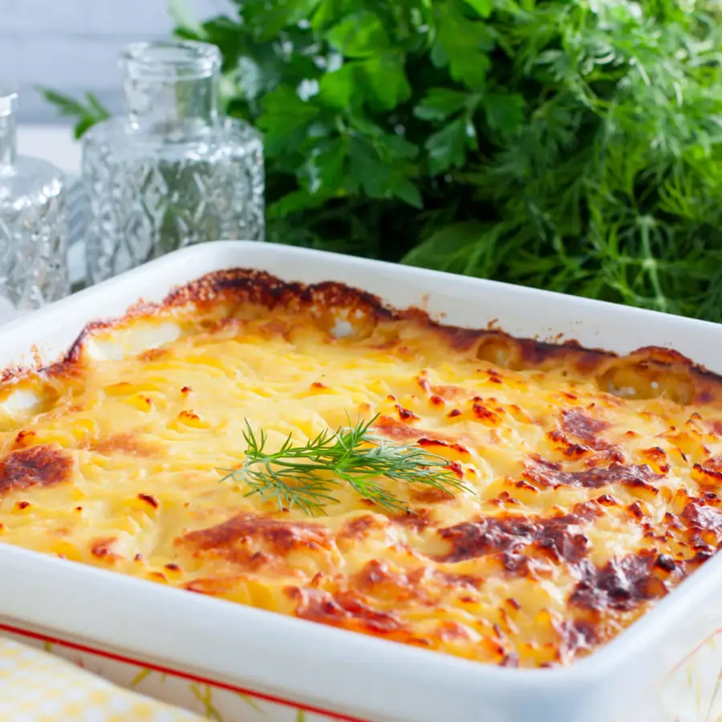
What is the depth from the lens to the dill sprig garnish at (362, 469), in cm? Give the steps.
Opposite edges: (223, 479), (456, 474)
Real span across the line of sight ≈ 7.1 cm
Apparent span = √((456 − 223)² + (479 − 474)²) = 233 px
Focal length ≈ 1960 px
Distance from the camera = focal length × real span ÷ apparent span = 1960 × 7.1 ÷ 233 = 59.7 cm
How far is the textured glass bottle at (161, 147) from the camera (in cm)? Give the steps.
Opposite edges: (137, 42), (136, 266)
Real span across the line of sight ≈ 9.2 cm
Apparent span = √((137 − 136)² + (266 − 42)²) = 224 px
Distance from the camera = focal length × real span ÷ apparent span = 1960 × 9.2 ÷ 224 = 80.5 cm
